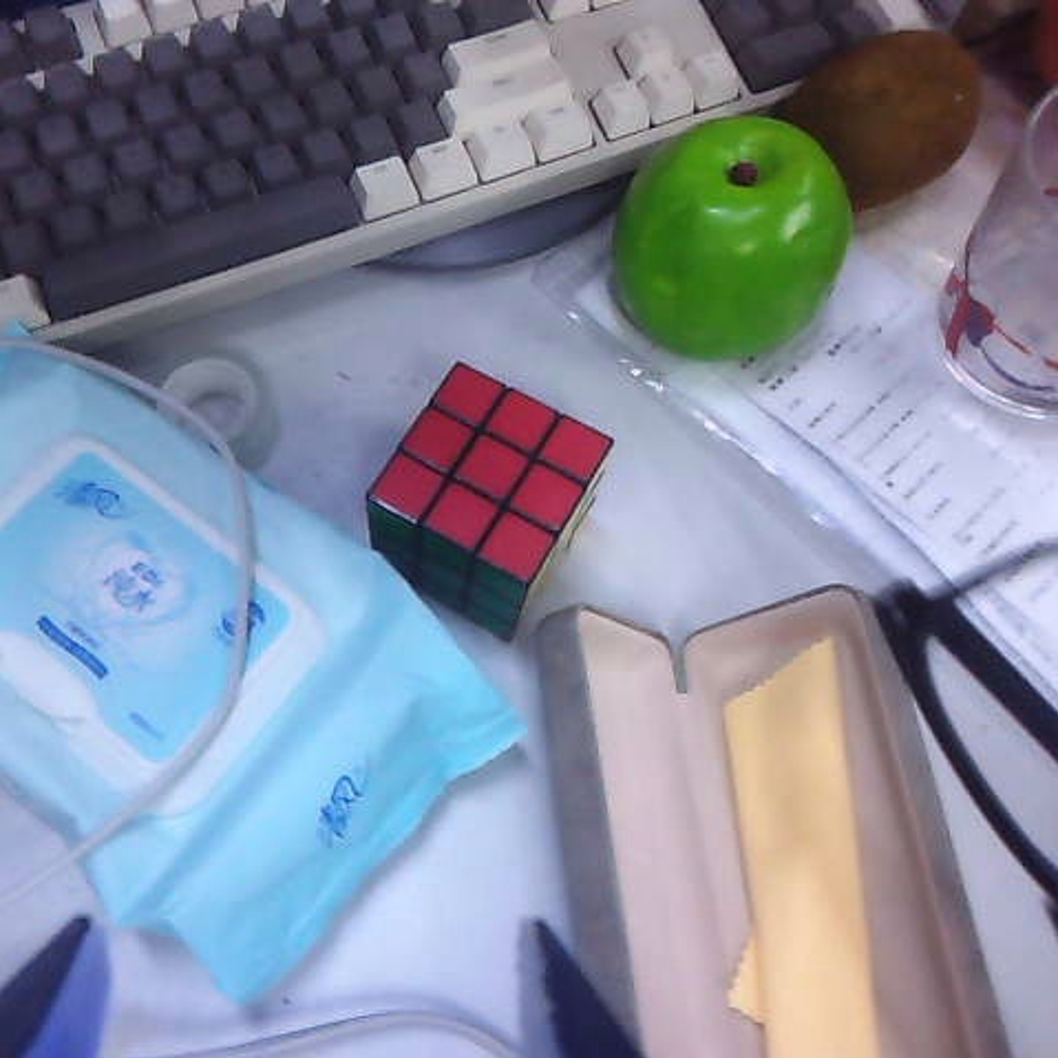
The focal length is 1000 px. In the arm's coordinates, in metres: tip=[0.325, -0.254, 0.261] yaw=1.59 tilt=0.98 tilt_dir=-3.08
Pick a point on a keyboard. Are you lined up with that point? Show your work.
Keyboard: at (235, 155)
Where the gripper would land, going straight down: (412, 1012)
Error right in the picture ~ -0.068 m
Error up in the picture ~ 0.286 m
Picture right, in the arm's axes = (cos(yaw), sin(yaw)) = (cos(1.59), sin(1.59)) = (-0.019, 1.000)
Picture up, in the arm's axes = (-sin(yaw), cos(yaw)) = (-1.000, -0.019)
Move = error right * picture right + error up * picture up = -0.068 * (-0.019, 1.000) + 0.286 * (-1.000, -0.019) = (-0.285, -0.073) m
Goal = tip + move = (0.325, -0.254) + (-0.285, -0.073) = (0.040, -0.327) m
Distance to move = sqrt((-0.285)**2 + (-0.073)**2) = 0.294 m
Lined up (within 0.02 m)? 0.294 >= 0.02, so no
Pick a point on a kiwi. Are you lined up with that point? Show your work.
Kiwi: at (884, 113)
Where the gripper would land, going straight down: (412, 1012)
Error right in the picture ~ 0.165 m
Error up in the picture ~ 0.287 m
Picture right, in the arm's axes = (cos(yaw), sin(yaw)) = (cos(1.59), sin(1.59)) = (-0.019, 1.000)
Picture up, in the arm's axes = (-sin(yaw), cos(yaw)) = (-1.000, -0.019)
Move = error right * picture right + error up * picture up = 0.165 * (-0.019, 1.000) + 0.287 * (-1.000, -0.019) = (-0.290, 0.160) m
Goal = tip + move = (0.325, -0.254) + (-0.290, 0.160) = (0.035, -0.094) m
Distance to move = sqrt((-0.290)**2 + 0.160**2) = 0.331 m
Lined up (within 0.02 m)? 0.331 >= 0.02, so no
